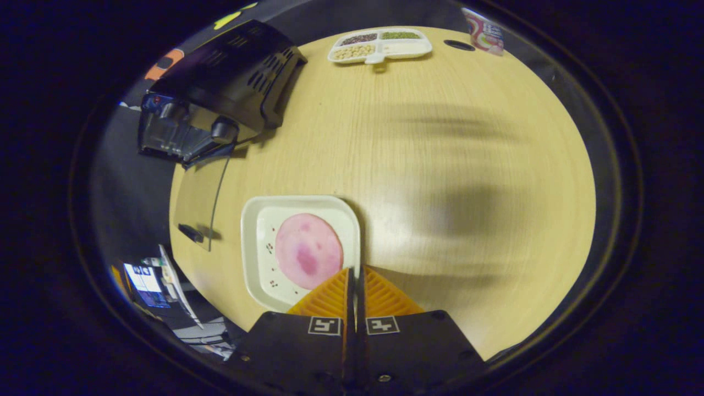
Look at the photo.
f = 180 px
depth to the wooden table at x=440, y=165 (centimetres) = 13.4
Euclidean the pink round slice at x=308, y=250–the white square plate at x=258, y=247 (centimetres) = 8.4
the spot at x=439, y=200 distance from the wooden table at x=440, y=165 (centimetres) = 3.4
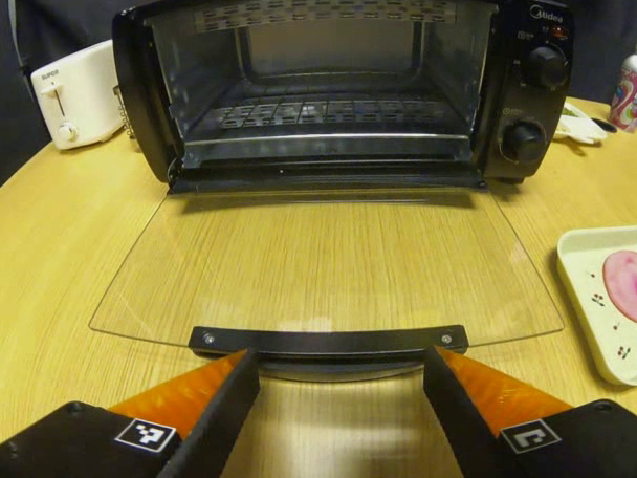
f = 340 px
depth to the black electric oven at x=343, y=80 (centimetres) = 34.9
Euclidean the black electric oven at x=343, y=80–the white square plate at x=584, y=253 (centimetres) = 32.3
the spot at x=146, y=388 distance from the spot at x=562, y=61 (centimetres) = 34.7
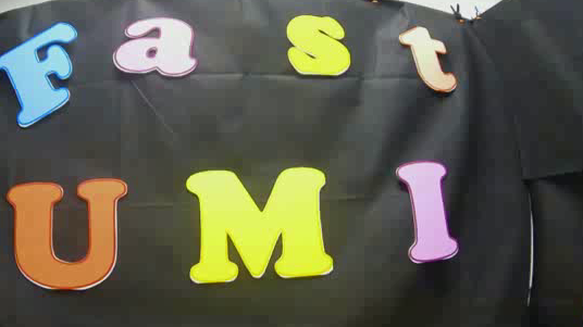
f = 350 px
depth to the spot at x=300, y=291 (centimetres) = 73.5
Euclidean the spot at x=23, y=50–the spot at x=300, y=291 (centimetres) = 105.2
the spot at x=439, y=49 distance from the spot at x=4, y=217 (centimetres) = 135.1
